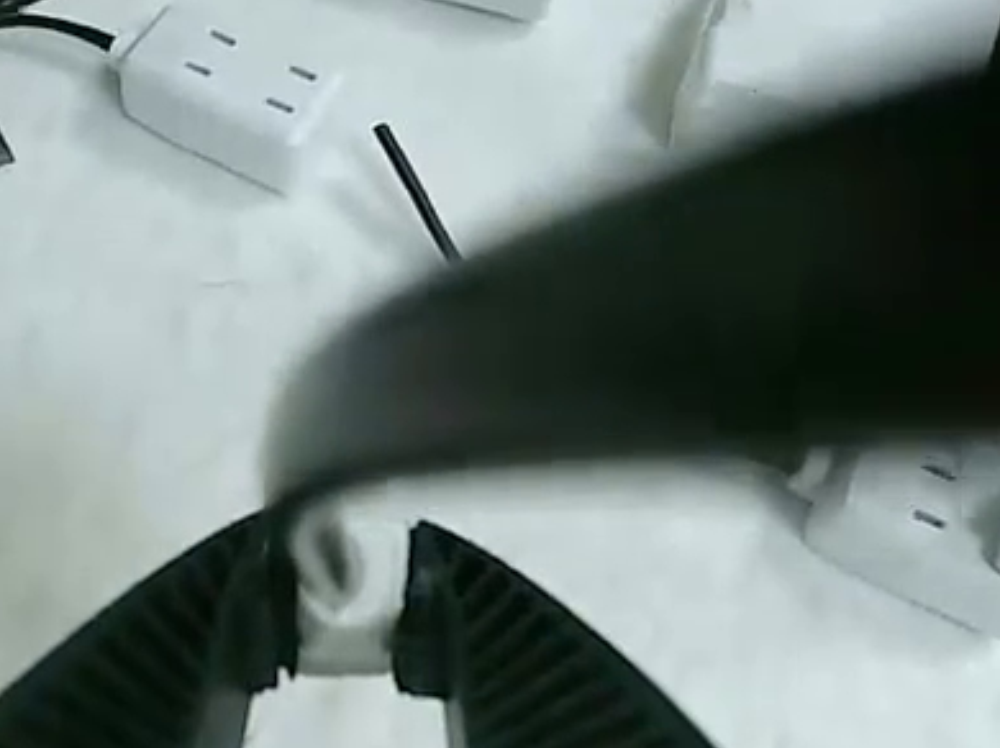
Could a parallel gripper set to 1.6 centimetres close around the small white plug at (x=224, y=93)? Reply YES or NO. NO.
Measure longest side of the small white plug at (x=224, y=93). Answer in centimeters. No need to be exact. Spell it out. Five centimetres.
From where this photo was taken, how far away is the small white plug at (x=224, y=93)? Answer in centimeters. No need to be exact. Spell it out. Twenty-seven centimetres.
